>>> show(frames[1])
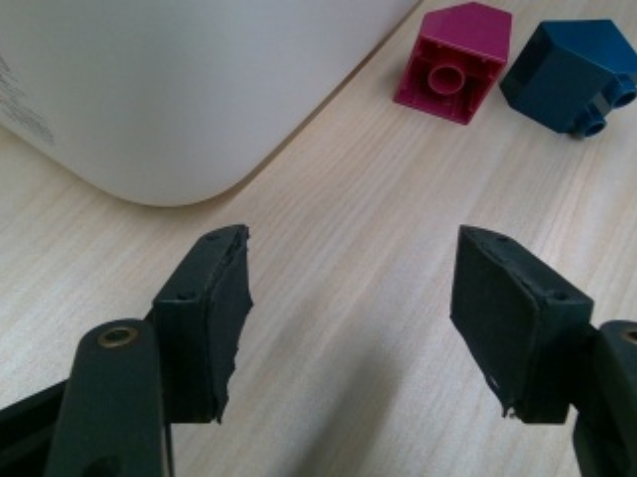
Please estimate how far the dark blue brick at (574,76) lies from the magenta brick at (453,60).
approx. 4.9cm
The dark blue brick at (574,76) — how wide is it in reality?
approx. 4.3cm
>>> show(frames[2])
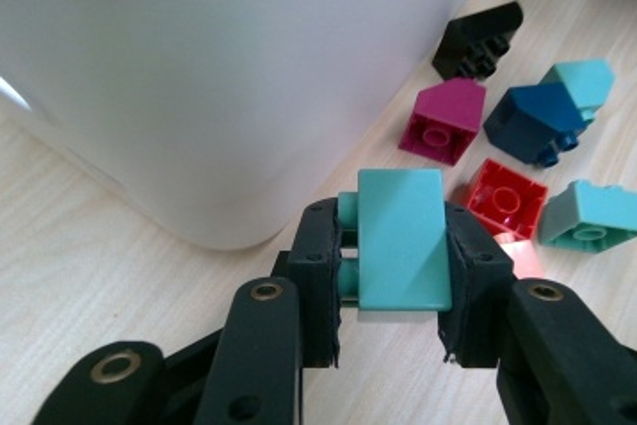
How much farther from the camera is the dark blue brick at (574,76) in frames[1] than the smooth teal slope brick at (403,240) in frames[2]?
6.8cm
